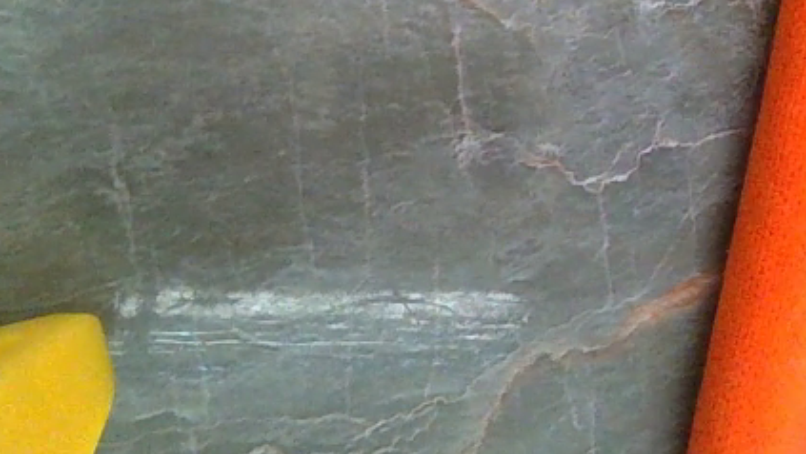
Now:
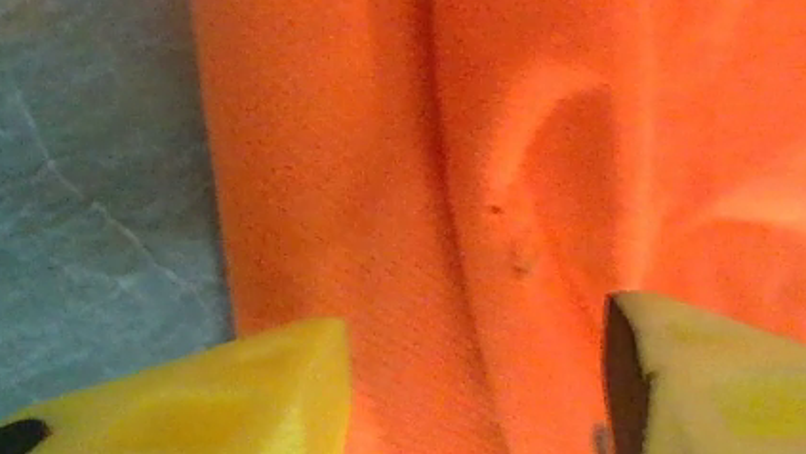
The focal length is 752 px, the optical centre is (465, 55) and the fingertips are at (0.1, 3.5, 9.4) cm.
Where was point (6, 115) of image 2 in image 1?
[583, 414]
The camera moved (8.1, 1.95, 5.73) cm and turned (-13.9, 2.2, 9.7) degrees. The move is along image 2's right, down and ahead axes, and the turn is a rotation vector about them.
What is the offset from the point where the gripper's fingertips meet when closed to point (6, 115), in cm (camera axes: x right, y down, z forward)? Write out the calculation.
Match in image 1: (583, 414)
Lens distortion: small
Without the rotation = (583, 414) rotated by (13.9, -2.2, -9.7) degrees = (585, 189)
Parallax in x = 585 - 6 = 579 px
Pixels from centre = 585 - 465 = 120 px
Depth = (focal length * move right - pixels from centre * move ahead) / parallax = (752 * 8.1 - 120 * 5.73) / 579 = (6091.2 - 687.6) / 579 = 5403.6 / 579 = 9.3 cm
Right of the camera = (x - centre x) * depth / focal length = (6 - 465) * 9.3 / 752 = -5.7 cm
Down from the camera = (y - centre y) * depth / focal length = (115 - 55) * 9.3 / 752 = 0.7 cm
From the fingertips = (right, down, depth) - fingertips = (-5.7, 0.7, 9.3) - (0.1, 3.5, 9.4) = (-5.8, -2.8, -0.1) cm
If I closed now, would that point be between the fingertips? no
